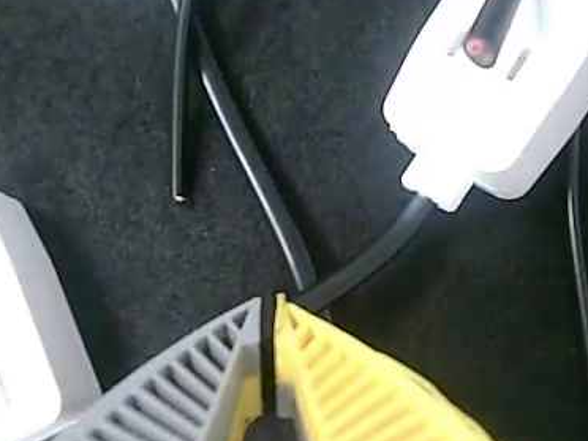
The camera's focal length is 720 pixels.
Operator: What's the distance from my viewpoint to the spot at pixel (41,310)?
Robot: 13.3 cm
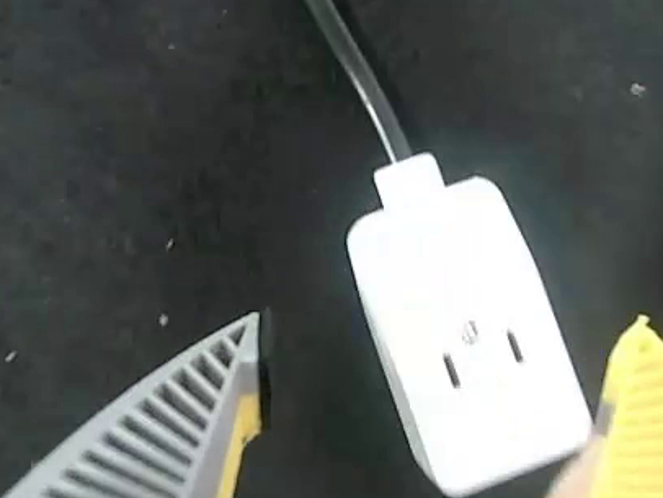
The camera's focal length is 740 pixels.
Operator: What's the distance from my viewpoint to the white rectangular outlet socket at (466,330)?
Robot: 12.8 cm
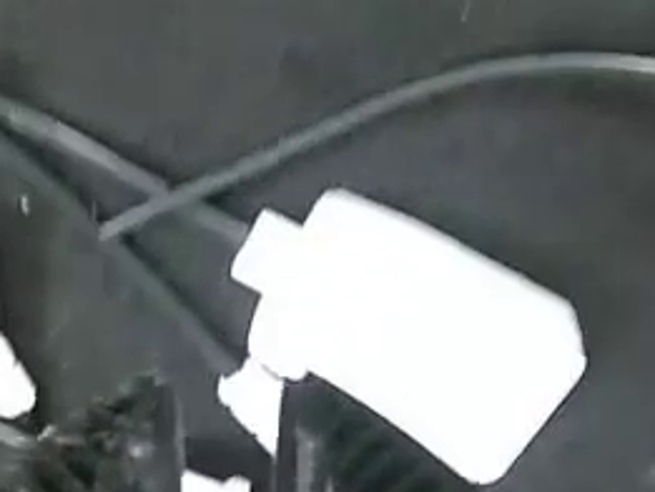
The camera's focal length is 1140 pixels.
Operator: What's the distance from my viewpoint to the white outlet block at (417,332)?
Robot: 18.3 cm
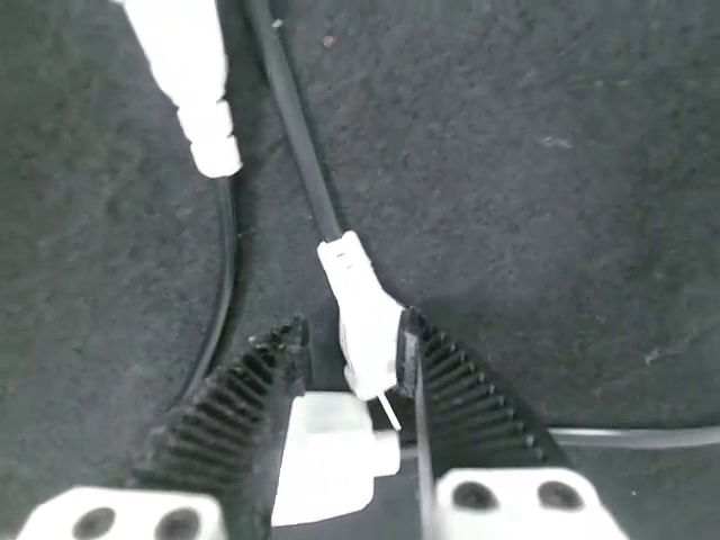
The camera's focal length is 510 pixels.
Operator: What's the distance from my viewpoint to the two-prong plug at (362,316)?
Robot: 12.6 cm
